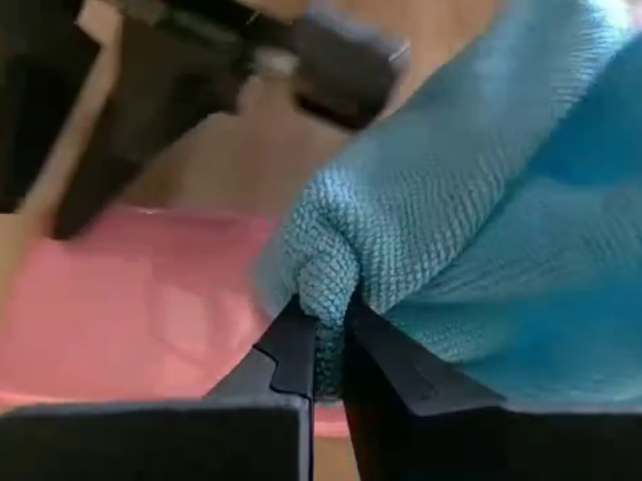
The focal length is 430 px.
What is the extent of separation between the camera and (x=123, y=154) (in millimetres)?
136

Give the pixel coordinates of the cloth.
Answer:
[534, 213]

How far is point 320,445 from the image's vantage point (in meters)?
0.137

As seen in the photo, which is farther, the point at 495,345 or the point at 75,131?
the point at 75,131

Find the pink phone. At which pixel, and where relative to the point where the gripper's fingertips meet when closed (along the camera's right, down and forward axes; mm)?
(133, 321), offset (-69, 10, 37)

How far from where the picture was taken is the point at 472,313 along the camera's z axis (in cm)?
10.7

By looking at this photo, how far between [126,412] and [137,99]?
11.6 cm

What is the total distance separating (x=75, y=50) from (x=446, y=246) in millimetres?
149

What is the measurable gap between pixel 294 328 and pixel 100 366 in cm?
9.2

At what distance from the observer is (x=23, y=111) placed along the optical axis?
13.4 cm

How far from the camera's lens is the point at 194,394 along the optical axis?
0.139 meters

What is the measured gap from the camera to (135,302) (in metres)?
0.150

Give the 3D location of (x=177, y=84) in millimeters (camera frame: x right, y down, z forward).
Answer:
(-43, -47, 127)

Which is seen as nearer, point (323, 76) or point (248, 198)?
point (323, 76)

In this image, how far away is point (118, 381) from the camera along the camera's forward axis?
5.39 inches

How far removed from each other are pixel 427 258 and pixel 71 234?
120 mm

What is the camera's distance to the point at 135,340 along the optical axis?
0.472ft

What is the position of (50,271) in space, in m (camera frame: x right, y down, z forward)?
(-0.100, 0.012, 0.151)

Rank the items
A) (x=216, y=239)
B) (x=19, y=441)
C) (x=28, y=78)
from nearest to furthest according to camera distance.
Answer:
(x=19, y=441) < (x=28, y=78) < (x=216, y=239)
